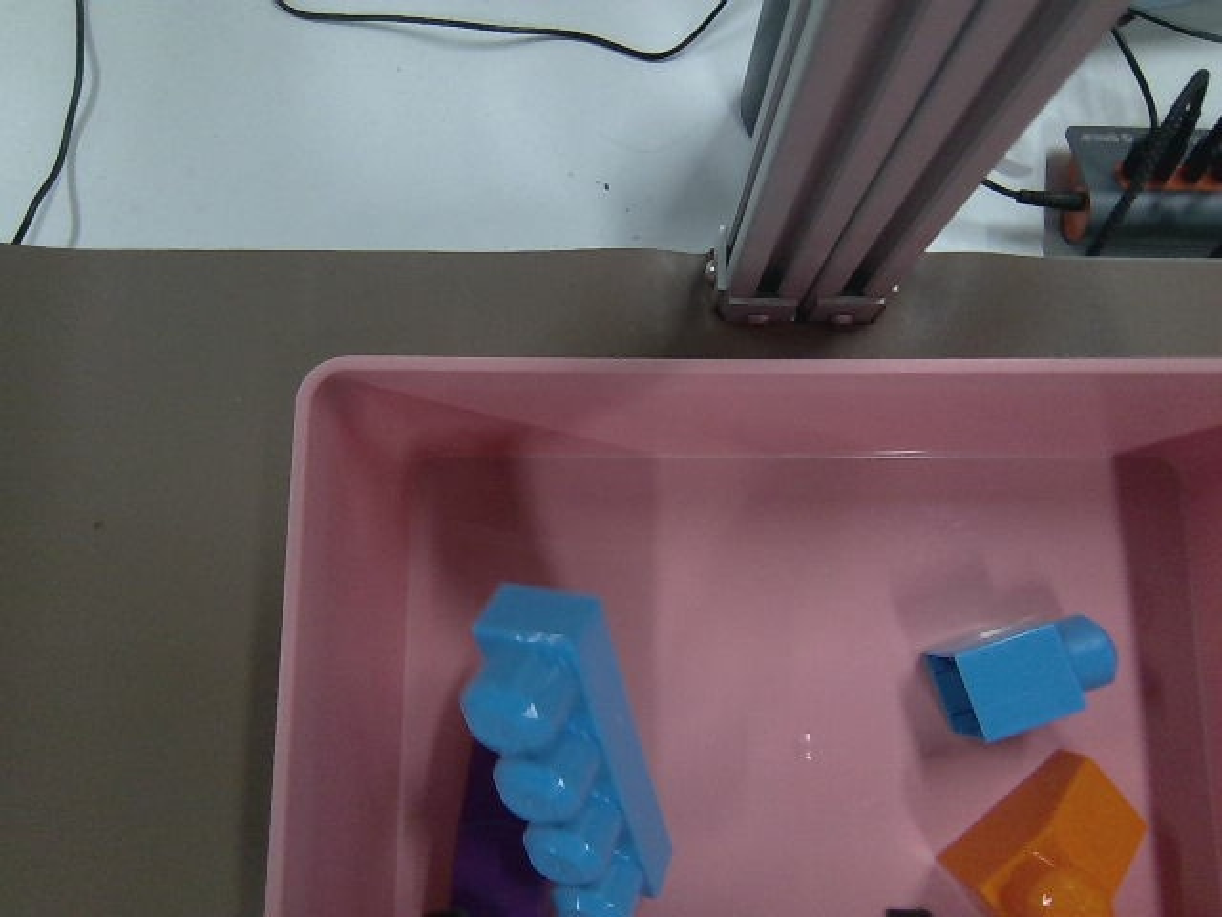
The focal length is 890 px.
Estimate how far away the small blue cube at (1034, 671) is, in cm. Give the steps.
Physical size ≈ 6.2 cm
Edges: (942, 702), (1114, 645)
Apparent size = √((1114 - 942)² + (702 - 645)²) = 181 px
Depth = focal length · physical size / apparent size = 890 · 6.2 / 181 = 30.5 cm
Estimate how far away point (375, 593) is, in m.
0.307
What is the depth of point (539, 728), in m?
0.232
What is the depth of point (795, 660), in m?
0.338
